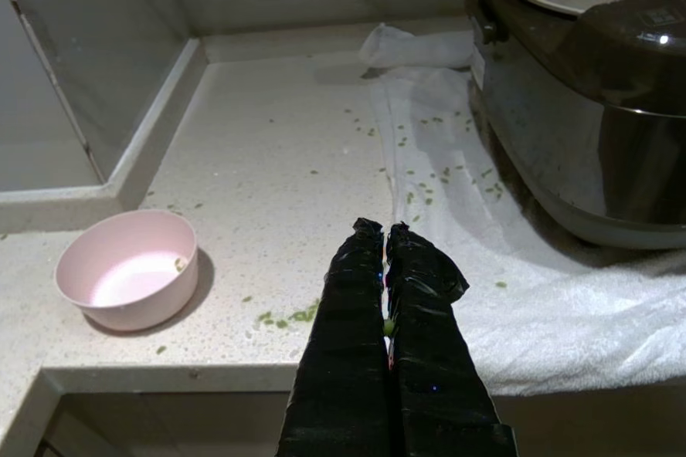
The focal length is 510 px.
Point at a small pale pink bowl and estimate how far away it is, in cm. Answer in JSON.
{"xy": [129, 263], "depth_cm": 48.7}
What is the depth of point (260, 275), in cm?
46.3
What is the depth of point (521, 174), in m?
0.445
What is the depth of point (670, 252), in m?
0.424
